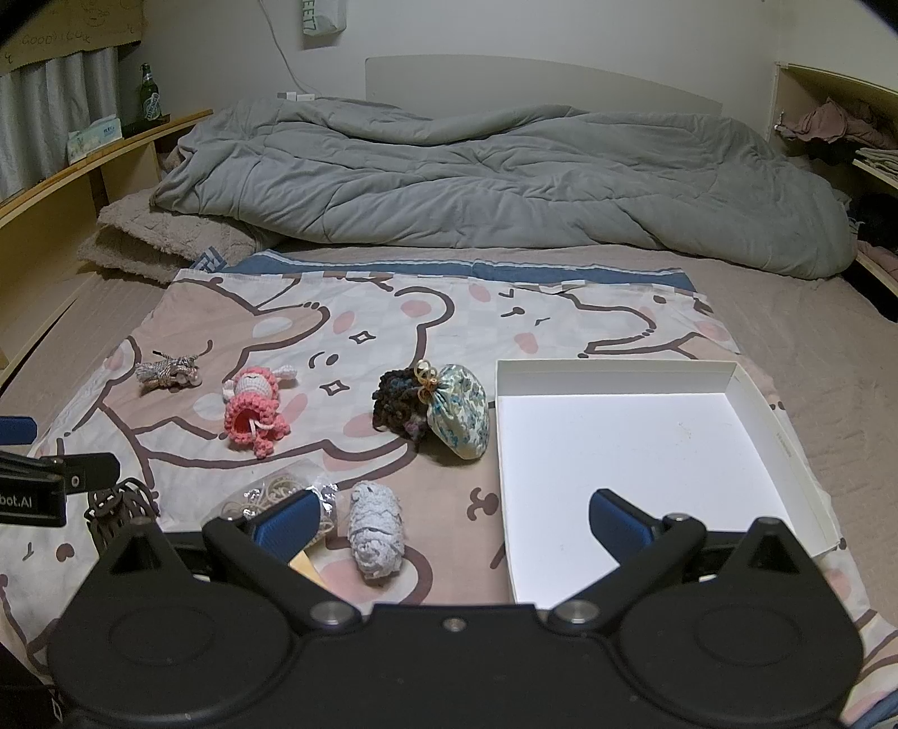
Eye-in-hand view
Moving the shallow white cardboard tray at pixel 687,436 the greatest distance sideways to touch a side border, which border, right or left, would it touch? Answer: left
If the shallow white cardboard tray at pixel 687,436 were knocked straight sideways toward the closer of the photo's left and right edges, which edge would it head for, left or right? Answer: right
